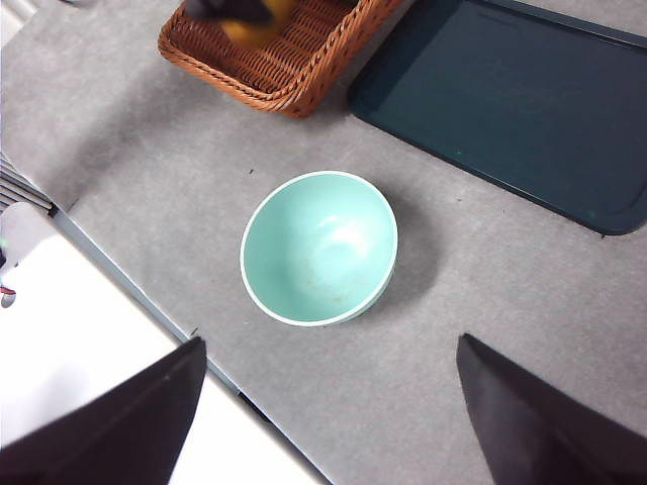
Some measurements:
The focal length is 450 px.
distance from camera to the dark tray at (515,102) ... 37.9 centimeters
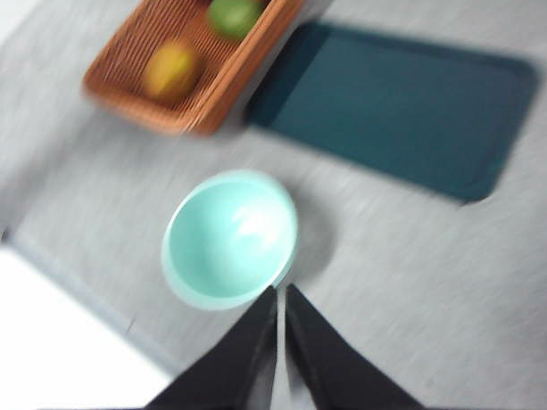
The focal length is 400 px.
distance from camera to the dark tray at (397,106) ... 40.1 centimeters
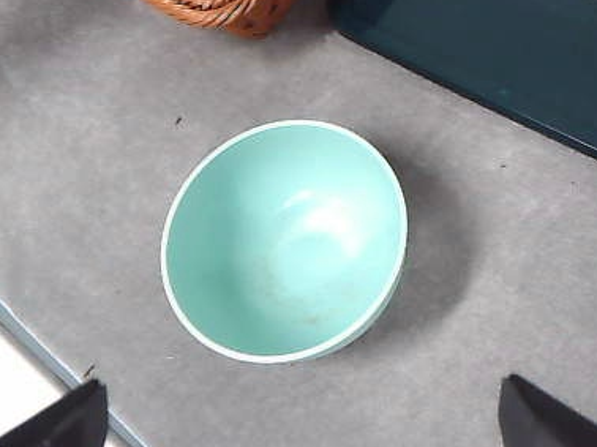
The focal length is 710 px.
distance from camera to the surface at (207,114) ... 43.7 centimeters
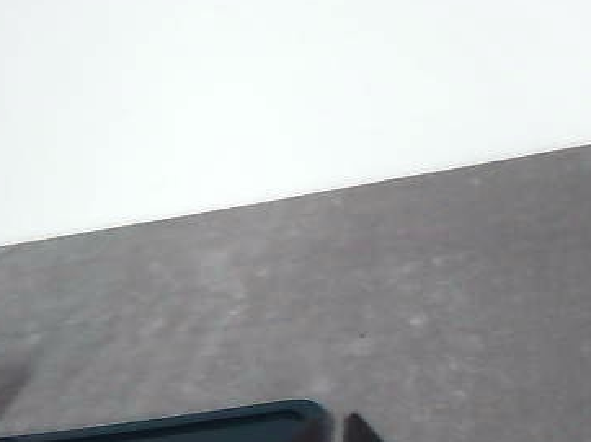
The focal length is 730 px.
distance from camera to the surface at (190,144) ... 77.6 centimeters
